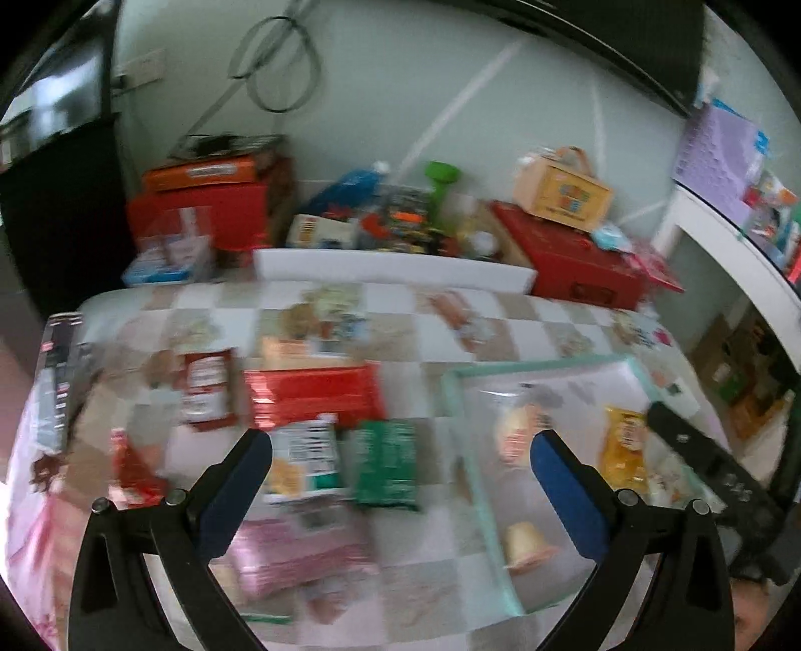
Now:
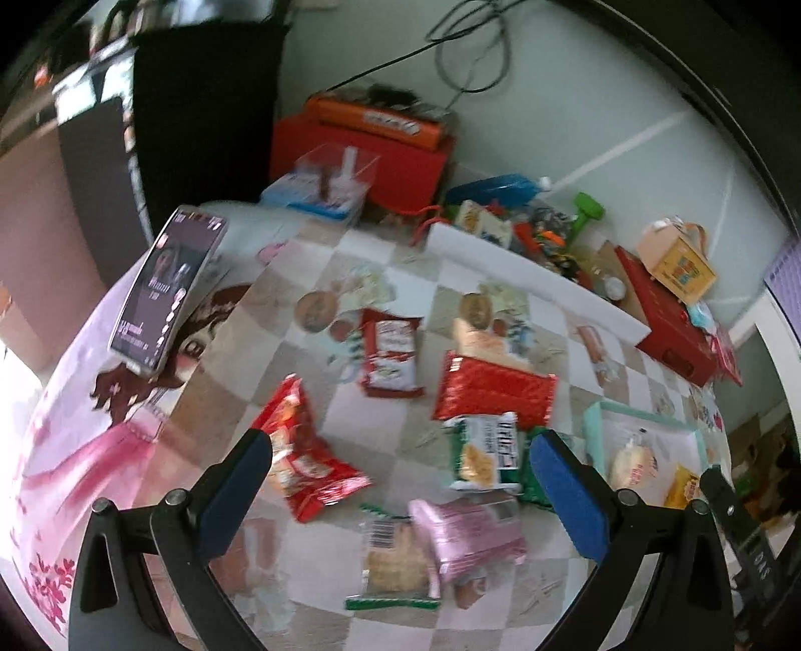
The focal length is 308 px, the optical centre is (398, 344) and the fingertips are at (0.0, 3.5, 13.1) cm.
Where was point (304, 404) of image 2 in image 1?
[129, 449]
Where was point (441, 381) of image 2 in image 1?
[248, 401]
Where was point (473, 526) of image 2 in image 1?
[267, 538]
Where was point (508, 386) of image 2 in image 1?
[319, 388]
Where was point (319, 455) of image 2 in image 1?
[147, 487]
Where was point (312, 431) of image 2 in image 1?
[147, 470]
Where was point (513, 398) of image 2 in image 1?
[327, 398]
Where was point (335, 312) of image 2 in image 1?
[170, 365]
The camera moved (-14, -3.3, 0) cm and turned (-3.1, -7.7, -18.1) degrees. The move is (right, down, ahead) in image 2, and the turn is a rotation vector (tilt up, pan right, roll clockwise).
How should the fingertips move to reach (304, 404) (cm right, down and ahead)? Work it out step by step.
Same point in image 1: (129, 449)
Lens distortion: too large to triangulate
Estimated depth ≈ 18.7 cm
Right of the camera ≈ -6.0 cm
Down from the camera ≈ 3.8 cm
Offset = (right, down, depth) − fingertips = (-6.0, 3.8, 18.7) − (0.0, 3.5, 13.1) = (-6.0, 0.3, 5.6) cm
Would closing now pinch that exact spot? no
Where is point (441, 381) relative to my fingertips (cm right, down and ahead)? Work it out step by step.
Same point in image 1: (248, 401)
Lens distortion: too large to triangulate
Estimated depth ≈ 25.9 cm
Right of the camera = (x − centre x) × depth ÷ focal length = (441 − 398) × 25.9 ÷ 308 = 3.6 cm
Down from the camera = (y − centre y) × depth ÷ focal length = (381 − 344) × 25.9 ÷ 308 = 3.1 cm
Offset = (right, down, depth) − fingertips = (3.6, 3.1, 25.9) − (0.0, 3.5, 13.1) = (3.6, -0.4, 12.8) cm
Would closing now pinch that exact spot? no
